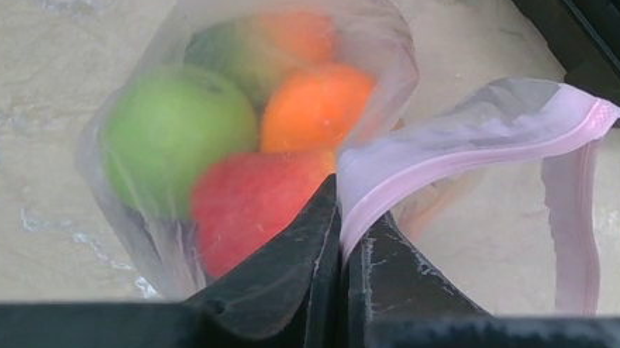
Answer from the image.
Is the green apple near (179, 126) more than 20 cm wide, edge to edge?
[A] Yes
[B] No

B

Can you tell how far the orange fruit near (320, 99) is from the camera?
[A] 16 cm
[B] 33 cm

B

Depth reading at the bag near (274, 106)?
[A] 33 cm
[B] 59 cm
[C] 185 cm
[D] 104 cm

A

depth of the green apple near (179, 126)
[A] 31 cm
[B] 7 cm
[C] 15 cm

A

